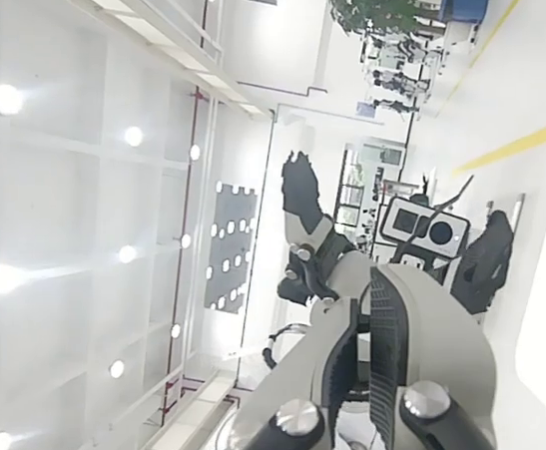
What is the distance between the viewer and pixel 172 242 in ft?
27.249

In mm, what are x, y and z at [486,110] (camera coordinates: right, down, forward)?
(1955, -1033, 3923)

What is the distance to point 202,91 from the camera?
9137 mm

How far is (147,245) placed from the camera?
760.8 cm

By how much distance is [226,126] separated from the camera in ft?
29.415

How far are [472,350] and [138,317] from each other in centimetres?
771.3

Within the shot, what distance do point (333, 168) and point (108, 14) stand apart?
153.54 inches

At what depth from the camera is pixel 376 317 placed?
111mm

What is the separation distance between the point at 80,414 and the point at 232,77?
6256 millimetres

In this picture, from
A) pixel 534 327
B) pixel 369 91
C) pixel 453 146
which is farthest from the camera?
pixel 369 91

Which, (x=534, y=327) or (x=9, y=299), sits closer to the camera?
(x=534, y=327)

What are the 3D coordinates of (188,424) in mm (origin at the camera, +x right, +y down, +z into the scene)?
(-1402, 3444, 7563)

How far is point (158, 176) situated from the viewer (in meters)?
7.900

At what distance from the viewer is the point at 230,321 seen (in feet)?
28.223

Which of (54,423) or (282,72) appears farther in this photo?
(282,72)

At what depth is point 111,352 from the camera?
22.415 feet

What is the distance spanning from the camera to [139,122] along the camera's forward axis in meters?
7.500

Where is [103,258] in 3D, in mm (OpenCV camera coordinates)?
(-2248, 544, 6716)

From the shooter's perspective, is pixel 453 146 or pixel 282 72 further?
pixel 282 72

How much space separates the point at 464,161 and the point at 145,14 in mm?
4719

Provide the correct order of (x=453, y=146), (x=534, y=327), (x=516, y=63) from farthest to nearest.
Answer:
(x=453, y=146)
(x=516, y=63)
(x=534, y=327)

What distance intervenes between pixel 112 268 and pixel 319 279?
23.087 feet

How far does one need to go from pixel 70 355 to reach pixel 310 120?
5.481 meters
